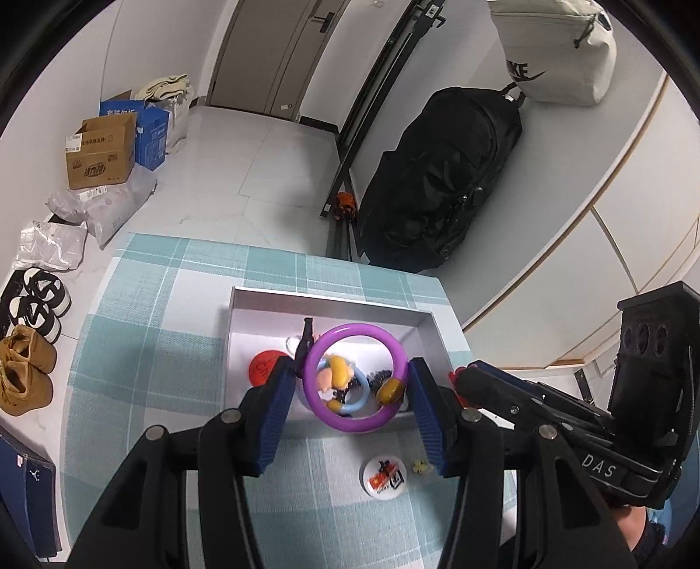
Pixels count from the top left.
[INFO] the spot at pixel (222, 102) depth value: 1.683 m.
[INFO] depth to the spot at pixel (551, 182): 0.331 m.
[INFO] distance from the spot at pixel (578, 352) to the spot at pixel (414, 486): 1.344 m.
[INFO] the spot at pixel (578, 352) behind the spot at pixel (414, 486) (depth): 0.775 m.
